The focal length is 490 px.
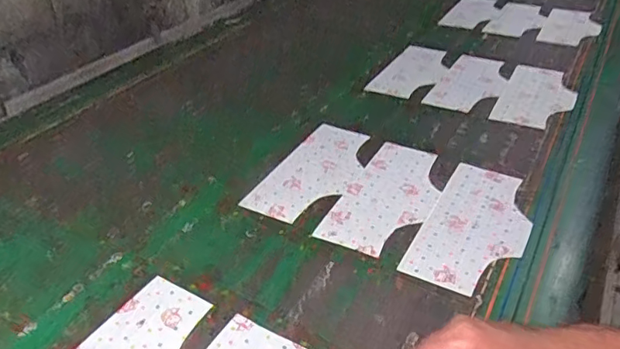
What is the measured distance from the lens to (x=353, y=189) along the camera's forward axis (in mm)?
904

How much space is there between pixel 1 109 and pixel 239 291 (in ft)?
2.978

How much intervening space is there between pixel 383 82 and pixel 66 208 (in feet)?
2.564

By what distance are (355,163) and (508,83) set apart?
526mm

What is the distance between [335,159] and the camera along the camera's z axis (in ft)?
3.253

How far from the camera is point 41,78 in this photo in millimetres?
1834

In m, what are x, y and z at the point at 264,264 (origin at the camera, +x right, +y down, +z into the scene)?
(-0.070, 0.138, 0.759)

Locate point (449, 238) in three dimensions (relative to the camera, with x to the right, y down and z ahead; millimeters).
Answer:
(221, 102, 788)

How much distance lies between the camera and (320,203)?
0.874 m

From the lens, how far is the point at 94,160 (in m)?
1.006

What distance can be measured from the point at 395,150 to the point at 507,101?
0.360 m

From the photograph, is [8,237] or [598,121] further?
[598,121]

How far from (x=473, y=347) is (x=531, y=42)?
4.525 ft

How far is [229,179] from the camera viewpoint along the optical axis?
94.7cm

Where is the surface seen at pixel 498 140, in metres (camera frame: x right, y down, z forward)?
(0.391, -0.070, 1.026)

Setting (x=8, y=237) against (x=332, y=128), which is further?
(x=332, y=128)

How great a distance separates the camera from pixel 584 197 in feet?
2.779

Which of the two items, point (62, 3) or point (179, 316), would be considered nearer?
point (179, 316)

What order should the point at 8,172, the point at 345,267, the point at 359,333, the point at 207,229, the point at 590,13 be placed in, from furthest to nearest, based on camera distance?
the point at 590,13 → the point at 8,172 → the point at 207,229 → the point at 345,267 → the point at 359,333

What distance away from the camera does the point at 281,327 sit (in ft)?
2.173

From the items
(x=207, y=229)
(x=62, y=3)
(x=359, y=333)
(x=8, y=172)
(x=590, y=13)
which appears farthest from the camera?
(x=62, y=3)

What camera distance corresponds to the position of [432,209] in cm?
84.3

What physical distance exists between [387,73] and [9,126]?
3.051 ft
